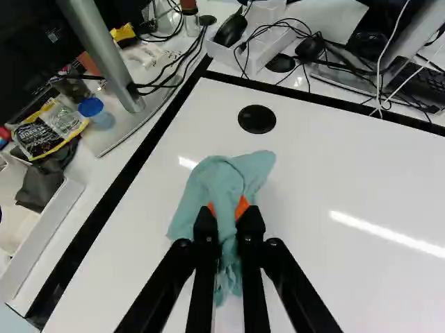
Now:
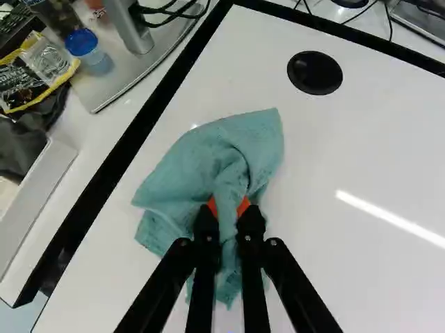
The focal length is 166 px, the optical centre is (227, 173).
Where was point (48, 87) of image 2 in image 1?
[63, 140]
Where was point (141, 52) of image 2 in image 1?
[135, 111]
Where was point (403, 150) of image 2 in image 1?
[320, 165]
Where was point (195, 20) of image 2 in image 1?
[174, 88]
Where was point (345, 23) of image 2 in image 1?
[277, 84]
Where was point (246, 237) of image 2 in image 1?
moved
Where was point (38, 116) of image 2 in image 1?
[55, 161]
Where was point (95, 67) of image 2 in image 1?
[101, 124]
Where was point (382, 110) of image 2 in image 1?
[304, 140]
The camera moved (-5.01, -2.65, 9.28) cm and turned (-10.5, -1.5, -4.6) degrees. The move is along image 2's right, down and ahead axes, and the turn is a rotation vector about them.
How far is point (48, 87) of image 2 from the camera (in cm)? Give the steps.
In image 1: (63, 140)
Lens distortion: too large to triangulate
Depth ≈ 30.5 cm
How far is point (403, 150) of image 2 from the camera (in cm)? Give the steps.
In image 1: (320, 165)
Lens distortion: too large to triangulate
Depth ≈ 22.9 cm
